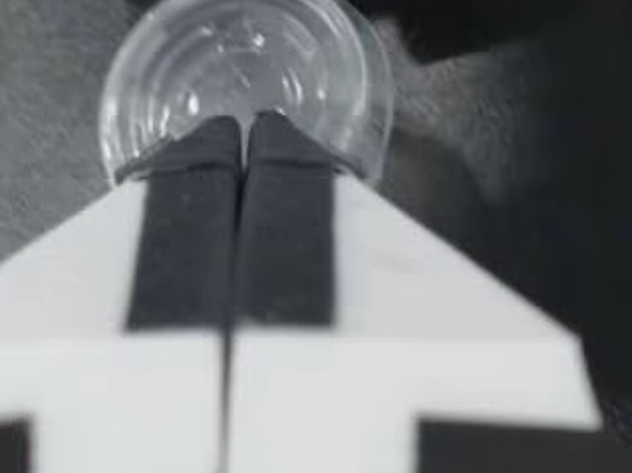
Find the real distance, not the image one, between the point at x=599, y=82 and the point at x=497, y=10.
approximately 0.022 m
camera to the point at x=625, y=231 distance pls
approximately 0.198 m
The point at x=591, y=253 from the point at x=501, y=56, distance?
approximately 0.037 m
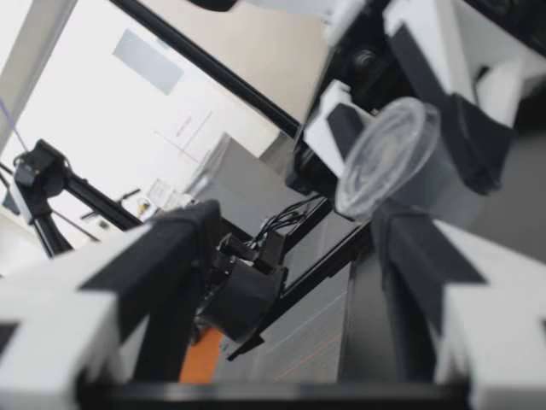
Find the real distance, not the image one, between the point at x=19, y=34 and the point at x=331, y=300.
approximately 4.316 m
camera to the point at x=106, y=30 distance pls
approximately 4.180 m
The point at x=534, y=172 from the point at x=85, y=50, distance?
approximately 4.326 m
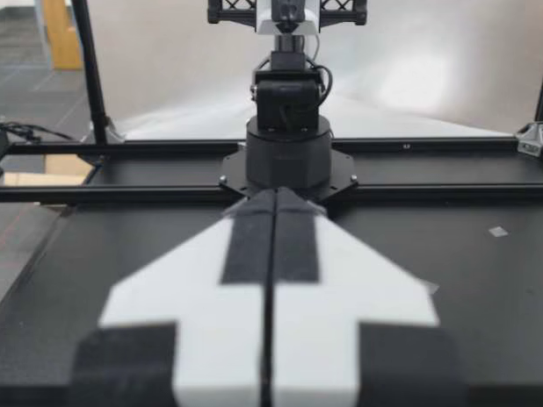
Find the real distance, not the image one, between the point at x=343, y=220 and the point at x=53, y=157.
approximately 0.558 m
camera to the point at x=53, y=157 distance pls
approximately 1.011 m
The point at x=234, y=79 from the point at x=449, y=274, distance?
approximately 0.527 m
